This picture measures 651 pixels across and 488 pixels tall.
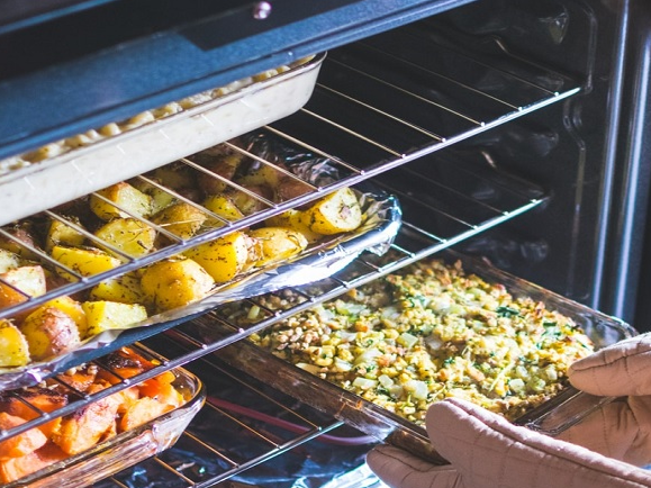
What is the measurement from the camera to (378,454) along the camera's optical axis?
1351mm

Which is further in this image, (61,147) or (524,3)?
(524,3)

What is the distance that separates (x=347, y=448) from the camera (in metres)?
1.57

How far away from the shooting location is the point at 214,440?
1533mm

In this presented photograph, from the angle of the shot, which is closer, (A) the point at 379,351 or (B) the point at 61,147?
(B) the point at 61,147

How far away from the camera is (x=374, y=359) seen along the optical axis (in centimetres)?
146

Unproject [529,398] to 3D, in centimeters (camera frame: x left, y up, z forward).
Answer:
(-22, -17, 141)

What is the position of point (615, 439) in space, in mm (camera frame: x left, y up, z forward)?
(-312, -210, 1397)

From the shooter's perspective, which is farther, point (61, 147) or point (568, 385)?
point (568, 385)

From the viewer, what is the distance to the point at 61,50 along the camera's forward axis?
892 mm

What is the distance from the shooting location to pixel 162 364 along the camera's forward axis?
4.13 feet

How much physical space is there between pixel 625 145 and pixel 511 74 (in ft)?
0.53

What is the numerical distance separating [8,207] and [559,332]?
0.67m

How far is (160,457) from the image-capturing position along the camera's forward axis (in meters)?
1.51

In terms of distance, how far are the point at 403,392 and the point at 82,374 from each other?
1.10 feet

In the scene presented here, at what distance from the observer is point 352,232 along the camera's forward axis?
149cm

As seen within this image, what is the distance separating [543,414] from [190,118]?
0.49 meters

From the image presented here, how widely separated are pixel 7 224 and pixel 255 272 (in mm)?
255

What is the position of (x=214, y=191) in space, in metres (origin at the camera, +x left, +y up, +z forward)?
(0.12, 0.06, 1.48)

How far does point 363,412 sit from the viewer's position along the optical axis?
137 cm

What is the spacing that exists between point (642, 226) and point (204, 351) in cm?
55
